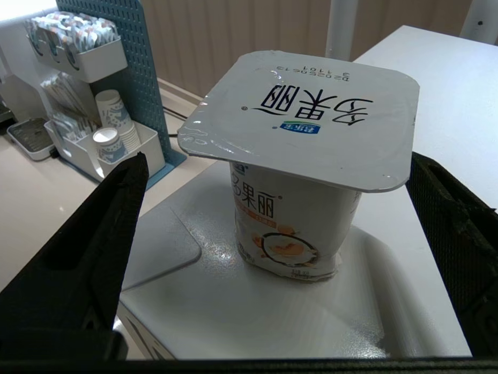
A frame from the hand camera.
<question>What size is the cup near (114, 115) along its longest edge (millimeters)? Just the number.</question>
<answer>102</answer>
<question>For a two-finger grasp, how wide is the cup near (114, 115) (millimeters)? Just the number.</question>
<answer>62</answer>
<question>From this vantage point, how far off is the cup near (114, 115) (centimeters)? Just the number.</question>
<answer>81.3</answer>
